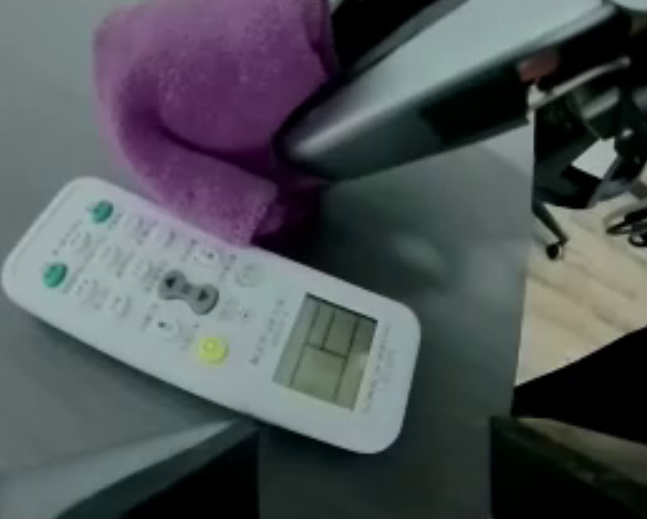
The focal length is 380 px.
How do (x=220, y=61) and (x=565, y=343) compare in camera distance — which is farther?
(x=565, y=343)

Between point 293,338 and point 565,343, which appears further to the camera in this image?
point 565,343

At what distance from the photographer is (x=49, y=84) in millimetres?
169

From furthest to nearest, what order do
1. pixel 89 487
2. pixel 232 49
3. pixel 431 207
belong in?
pixel 431 207 → pixel 232 49 → pixel 89 487

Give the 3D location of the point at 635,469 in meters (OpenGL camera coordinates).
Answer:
(0.041, -0.030, -0.038)

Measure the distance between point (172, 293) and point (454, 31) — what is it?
4.48 inches

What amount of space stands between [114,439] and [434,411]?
107mm

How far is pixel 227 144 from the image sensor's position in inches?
4.80

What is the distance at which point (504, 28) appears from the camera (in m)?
0.085

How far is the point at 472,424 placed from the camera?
131 mm

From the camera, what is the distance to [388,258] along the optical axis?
0.527 feet

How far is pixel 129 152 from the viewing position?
120 mm

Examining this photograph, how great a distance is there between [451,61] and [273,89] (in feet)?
0.179

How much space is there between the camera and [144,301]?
0.111 meters

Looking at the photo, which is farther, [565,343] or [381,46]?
[565,343]

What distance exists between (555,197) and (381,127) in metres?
0.995

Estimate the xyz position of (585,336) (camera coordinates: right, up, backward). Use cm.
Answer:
(89.2, -27.7, -111.9)

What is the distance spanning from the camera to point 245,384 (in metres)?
0.106

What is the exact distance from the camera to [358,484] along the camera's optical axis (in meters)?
0.115

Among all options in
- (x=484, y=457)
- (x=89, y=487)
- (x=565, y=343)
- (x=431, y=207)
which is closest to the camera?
(x=89, y=487)

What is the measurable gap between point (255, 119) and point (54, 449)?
121 millimetres

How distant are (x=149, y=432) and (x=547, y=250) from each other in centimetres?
142.8

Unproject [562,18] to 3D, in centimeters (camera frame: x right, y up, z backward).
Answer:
(5.9, 6.1, -7.4)
